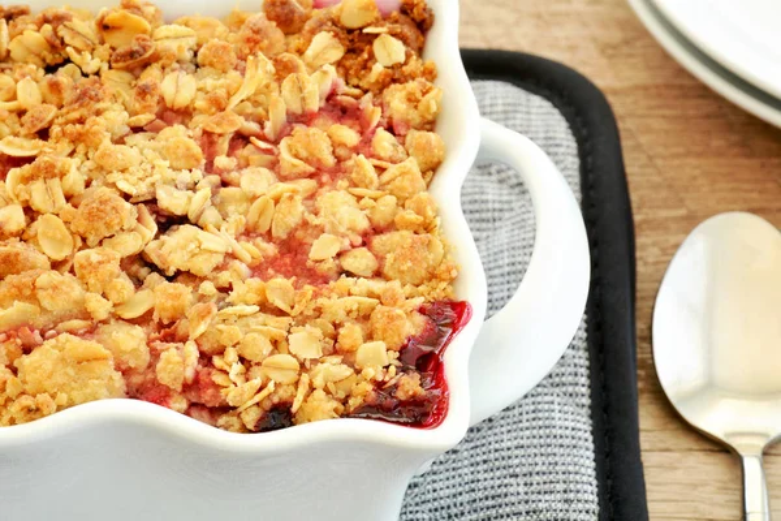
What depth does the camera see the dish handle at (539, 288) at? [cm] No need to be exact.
54 centimeters
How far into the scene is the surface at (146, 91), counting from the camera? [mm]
564 millimeters
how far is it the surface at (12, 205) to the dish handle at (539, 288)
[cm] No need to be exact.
16 centimeters
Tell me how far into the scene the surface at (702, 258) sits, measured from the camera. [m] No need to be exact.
0.65 meters
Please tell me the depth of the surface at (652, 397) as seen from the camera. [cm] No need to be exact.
62 centimeters
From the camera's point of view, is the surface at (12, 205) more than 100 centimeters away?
Nope
